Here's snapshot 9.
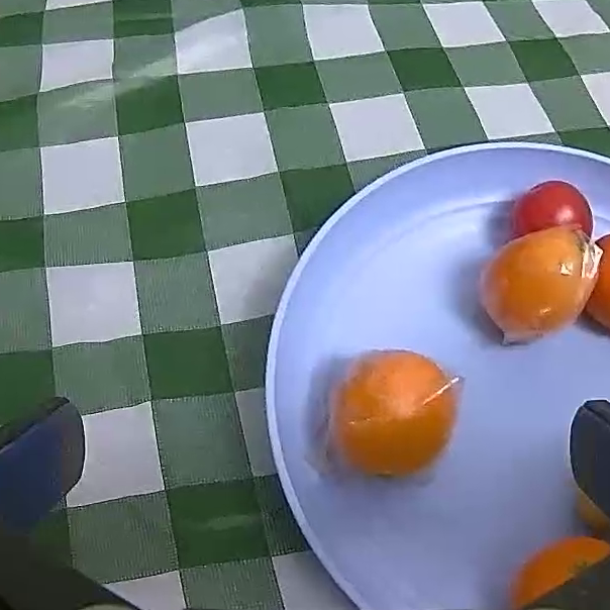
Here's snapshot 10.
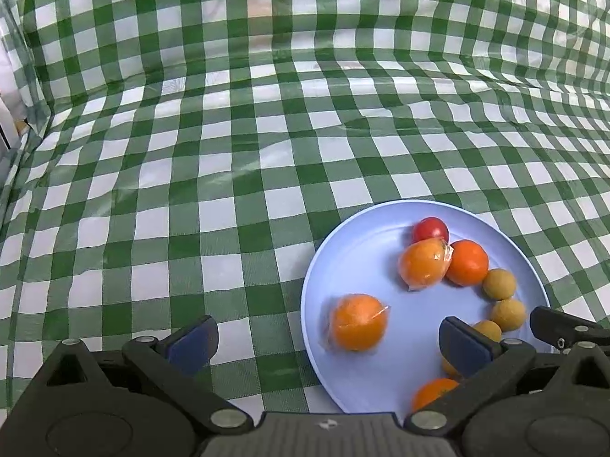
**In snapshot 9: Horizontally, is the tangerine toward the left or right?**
right

